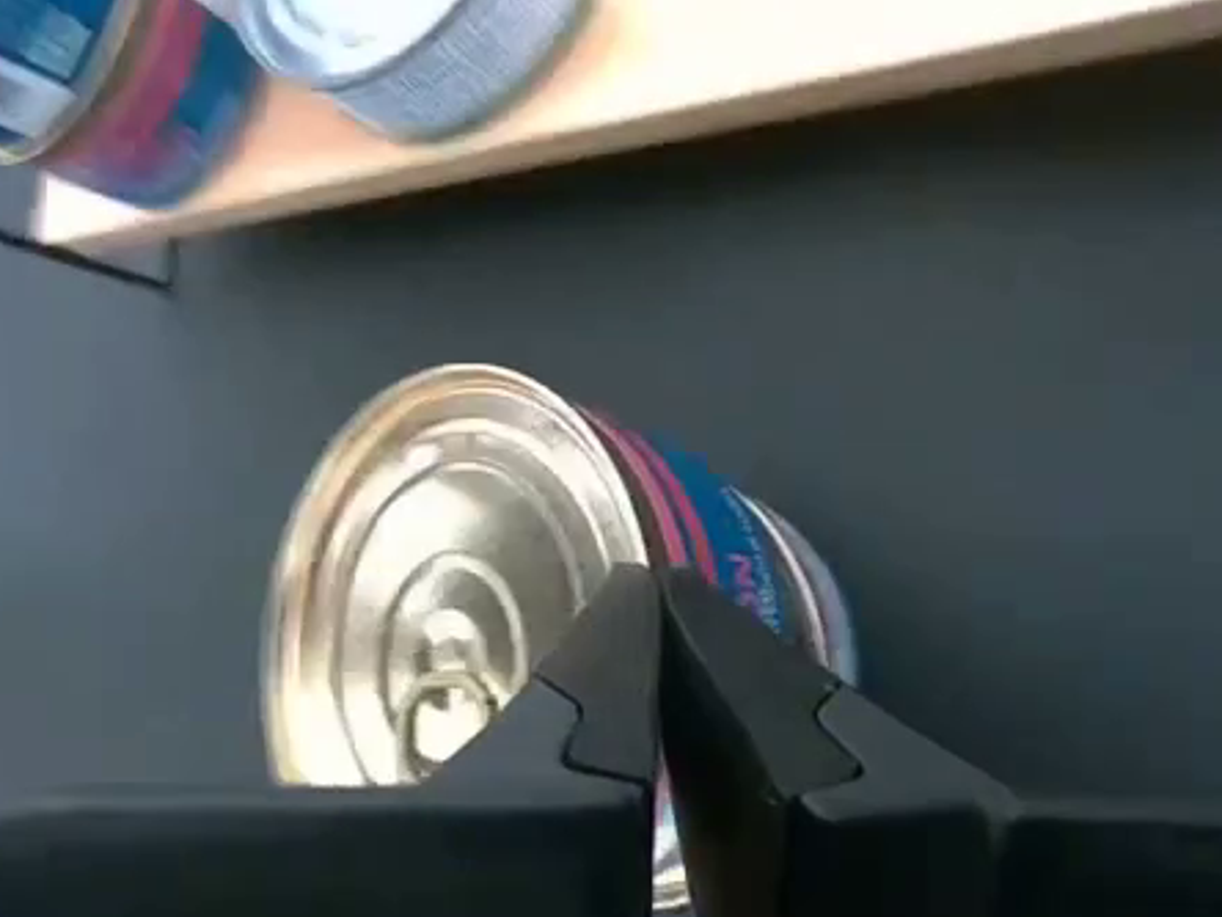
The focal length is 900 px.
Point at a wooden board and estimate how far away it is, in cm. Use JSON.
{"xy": [744, 37], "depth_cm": 17.8}
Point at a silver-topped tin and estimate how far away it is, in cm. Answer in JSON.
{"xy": [419, 28], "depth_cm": 17.9}
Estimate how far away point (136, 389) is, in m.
0.336
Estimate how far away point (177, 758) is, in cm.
29.2
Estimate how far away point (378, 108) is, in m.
0.198
